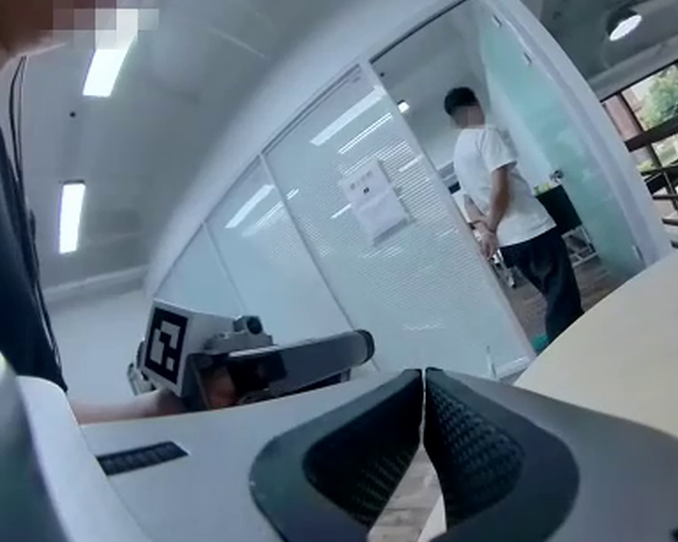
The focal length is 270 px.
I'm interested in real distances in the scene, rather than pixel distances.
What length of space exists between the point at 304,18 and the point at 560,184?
269.4cm

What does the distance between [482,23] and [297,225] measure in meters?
2.04

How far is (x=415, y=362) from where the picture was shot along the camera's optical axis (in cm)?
188.0

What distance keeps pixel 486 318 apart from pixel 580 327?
4.159 ft

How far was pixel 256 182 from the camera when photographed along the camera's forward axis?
2239 mm

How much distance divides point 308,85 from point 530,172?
3030 millimetres

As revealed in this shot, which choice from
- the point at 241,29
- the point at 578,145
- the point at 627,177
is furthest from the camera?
the point at 241,29

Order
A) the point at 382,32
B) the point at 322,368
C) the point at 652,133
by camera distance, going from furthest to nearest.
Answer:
the point at 382,32 → the point at 652,133 → the point at 322,368

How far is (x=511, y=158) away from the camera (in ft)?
3.28

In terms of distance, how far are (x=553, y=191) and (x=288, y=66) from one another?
102.44 inches

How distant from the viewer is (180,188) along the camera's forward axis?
9.660 ft

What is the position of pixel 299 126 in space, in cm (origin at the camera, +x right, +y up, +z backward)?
(-34.5, 106.1, -189.0)

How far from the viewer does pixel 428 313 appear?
5.663 feet

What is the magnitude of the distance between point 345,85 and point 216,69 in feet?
5.14

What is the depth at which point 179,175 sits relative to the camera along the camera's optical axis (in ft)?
9.57

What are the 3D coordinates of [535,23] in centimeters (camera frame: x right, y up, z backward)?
(101.5, 142.8, -84.9)

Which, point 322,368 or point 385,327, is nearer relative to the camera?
point 322,368

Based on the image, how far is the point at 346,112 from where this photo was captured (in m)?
1.66

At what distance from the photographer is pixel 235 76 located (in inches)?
83.96

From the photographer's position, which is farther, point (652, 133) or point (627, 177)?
point (627, 177)

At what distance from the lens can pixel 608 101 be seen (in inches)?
95.63

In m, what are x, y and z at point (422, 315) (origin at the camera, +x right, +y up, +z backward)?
(0.551, -0.310, -1.750)

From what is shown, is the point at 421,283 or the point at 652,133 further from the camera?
the point at 421,283
